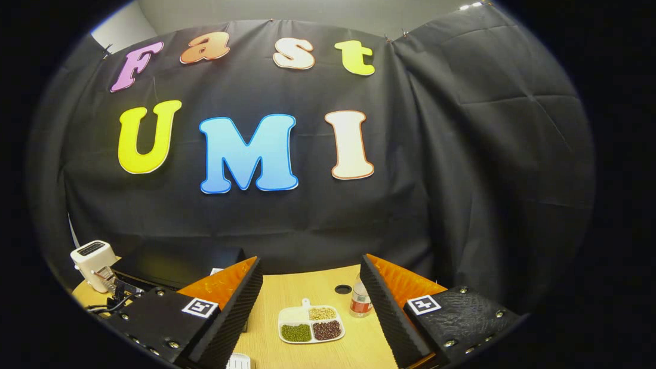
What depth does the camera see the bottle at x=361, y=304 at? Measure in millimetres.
364
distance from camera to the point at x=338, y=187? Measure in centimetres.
65
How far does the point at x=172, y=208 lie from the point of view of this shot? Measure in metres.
0.48
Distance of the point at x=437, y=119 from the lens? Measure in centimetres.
66
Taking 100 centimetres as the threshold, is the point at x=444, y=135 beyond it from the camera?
No.
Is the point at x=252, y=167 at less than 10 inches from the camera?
No.
